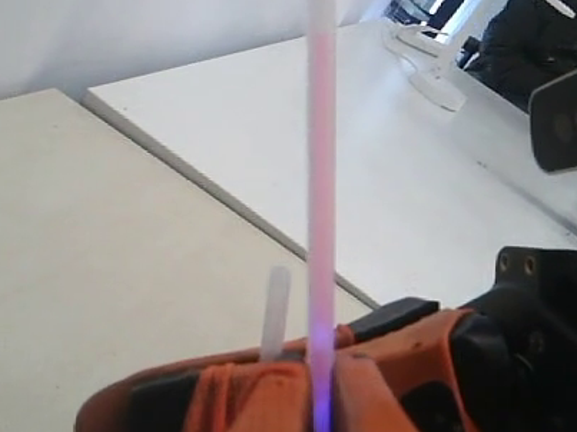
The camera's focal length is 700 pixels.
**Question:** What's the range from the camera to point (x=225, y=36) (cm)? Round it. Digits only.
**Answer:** 95

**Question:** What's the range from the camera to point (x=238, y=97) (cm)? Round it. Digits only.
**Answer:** 88

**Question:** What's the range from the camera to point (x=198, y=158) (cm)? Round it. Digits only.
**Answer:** 72

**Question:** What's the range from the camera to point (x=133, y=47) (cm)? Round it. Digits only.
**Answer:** 79

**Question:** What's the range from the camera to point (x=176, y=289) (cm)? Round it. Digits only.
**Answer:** 58

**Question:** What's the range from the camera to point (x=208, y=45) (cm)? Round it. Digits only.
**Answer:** 93

